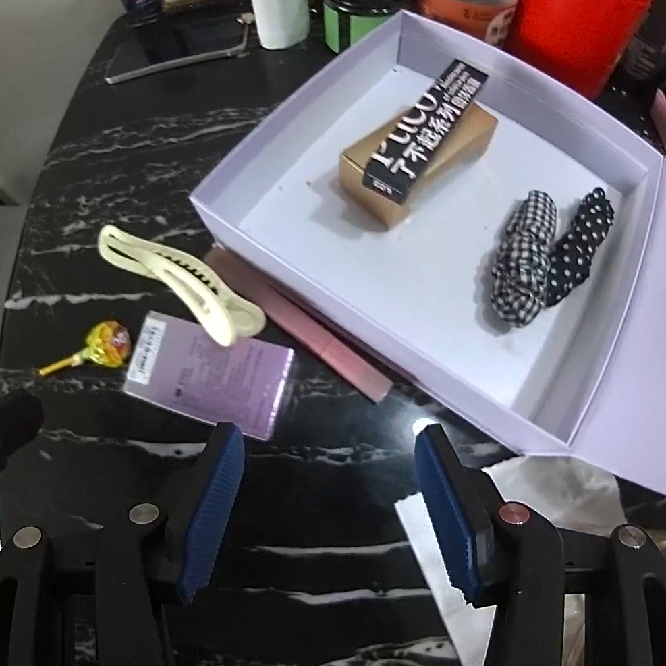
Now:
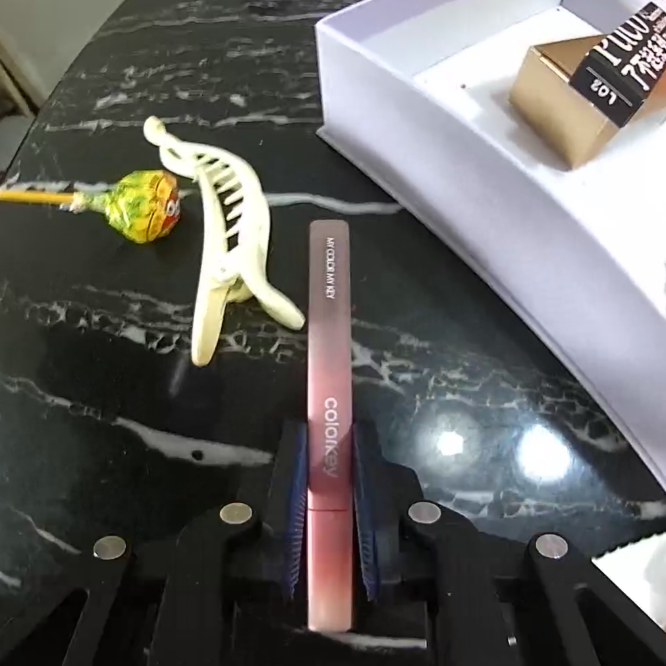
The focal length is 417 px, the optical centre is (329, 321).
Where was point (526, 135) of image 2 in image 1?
[354, 211]
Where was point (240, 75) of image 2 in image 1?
[160, 198]
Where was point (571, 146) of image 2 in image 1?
[385, 214]
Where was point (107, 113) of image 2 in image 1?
[74, 238]
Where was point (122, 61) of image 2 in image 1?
[74, 191]
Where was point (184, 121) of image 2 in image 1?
hidden
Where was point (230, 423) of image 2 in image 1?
[193, 431]
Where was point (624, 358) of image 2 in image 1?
[403, 357]
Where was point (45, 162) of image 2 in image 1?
[39, 280]
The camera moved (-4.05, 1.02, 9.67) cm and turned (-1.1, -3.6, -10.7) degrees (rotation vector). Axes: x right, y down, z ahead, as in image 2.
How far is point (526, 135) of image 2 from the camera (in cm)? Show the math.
In image 1: (354, 211)
Lens distortion: too large to triangulate
Depth: about 15.4 cm
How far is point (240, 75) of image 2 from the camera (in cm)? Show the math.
In image 1: (160, 198)
Lens distortion: too large to triangulate
Depth: about 17.7 cm
